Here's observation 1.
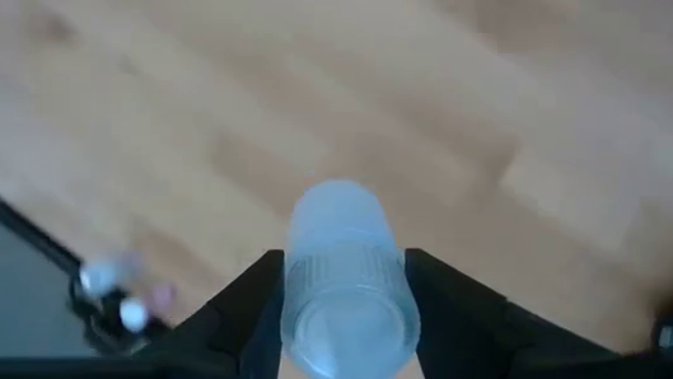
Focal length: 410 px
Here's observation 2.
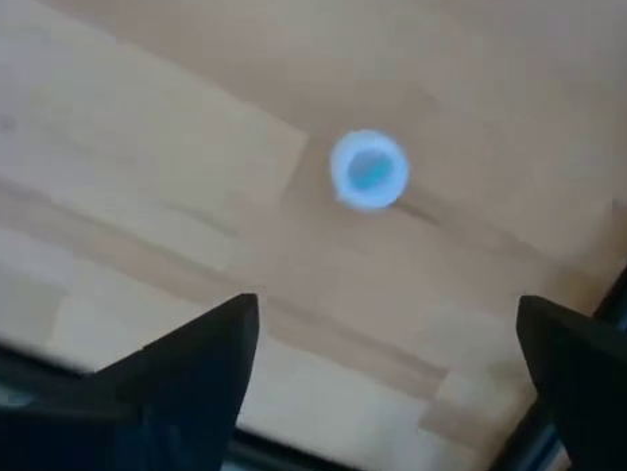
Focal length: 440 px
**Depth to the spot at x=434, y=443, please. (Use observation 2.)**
It's about 29.0 centimetres away.

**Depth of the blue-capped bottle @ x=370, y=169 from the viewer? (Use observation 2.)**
Around 18.1 centimetres.

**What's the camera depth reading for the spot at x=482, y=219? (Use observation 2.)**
The depth is 24.6 centimetres.

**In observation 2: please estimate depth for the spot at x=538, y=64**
Estimated at 22.2 centimetres.

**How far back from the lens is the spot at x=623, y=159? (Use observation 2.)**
About 23.4 centimetres.

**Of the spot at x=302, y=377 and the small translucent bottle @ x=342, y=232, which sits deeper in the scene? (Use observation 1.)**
The spot at x=302, y=377 is the more distant one.

